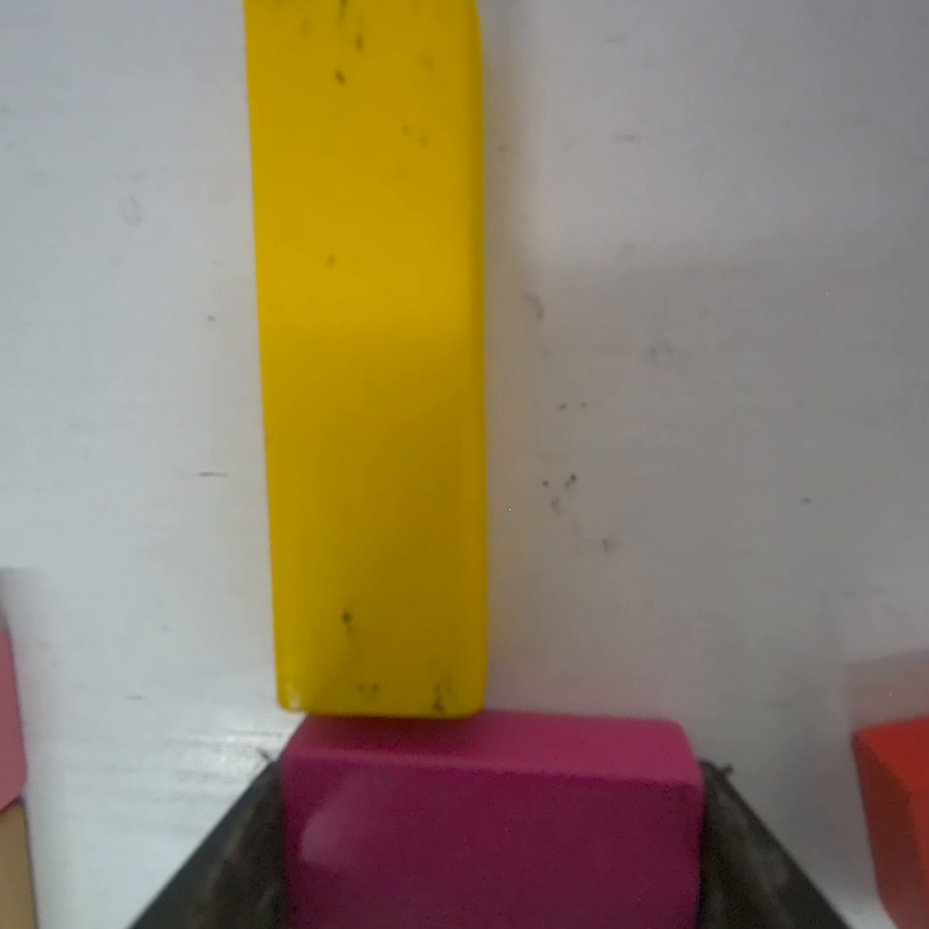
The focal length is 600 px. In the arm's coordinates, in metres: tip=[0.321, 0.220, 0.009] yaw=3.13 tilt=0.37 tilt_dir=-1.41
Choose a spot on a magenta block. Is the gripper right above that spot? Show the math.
Magenta block: at (502, 832)
Going straight down, the gripper lands at: (506, 801)
Gap right in the image ≈ 0.000 m
Gap up in the image ≈ 0.005 m (measured in the arm's xy plane; from this camera angle, the point appears below the landing spot)
Image right, in the arm's axes = (cos(yaw), sin(yaw)) = (cos(3.13), sin(3.13)) = (-1.000, 0.012)
Image up, in the arm's axes = (-sin(yaw), cos(yaw)) = (-0.012, -1.000)
Move = gap right * image right + gap up * image up = 0.000 * (-1.000, 0.012) + 0.005 * (-0.012, -1.000) = (0.000, -0.005) m
Target = tip + move = (0.321, 0.220) + (0.000, -0.005) = (0.321, 0.215) m
Length of the move = sqrt(0.000^2 + (-0.005)^2) = 0.005 m
Lined up (within 0.02 m)? 0.005 < 0.02, so yes
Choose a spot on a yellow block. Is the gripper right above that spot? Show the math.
Yellow block: at (361, 51)
Going straight down, the gripper lands at: (506, 801)
Gap right in the image ≈ -0.019 m
Gap up in the image ≈ 0.101 m
Image right, in the arm's axes = (cos(yaw), sin(yaw)) = (cos(3.13), sin(3.13)) = (-1.000, 0.012)
Image up, in the arm's axes = (-sin(yaw), cos(yaw)) = (-0.012, -1.000)
Move = gap right * image right + gap up * image up = -0.019 * (-1.000, 0.012) + 0.101 * (-0.012, -1.000) = (0.018, -0.101) m
Target = tip + move = (0.321, 0.220) + (0.018, -0.101) = (0.339, 0.119) m
Length of the move = sqrt(0.018^2 + (-0.101)^2) = 0.103 m
Lined up (within 0.02 m)? 0.103 >= 0.02, so no
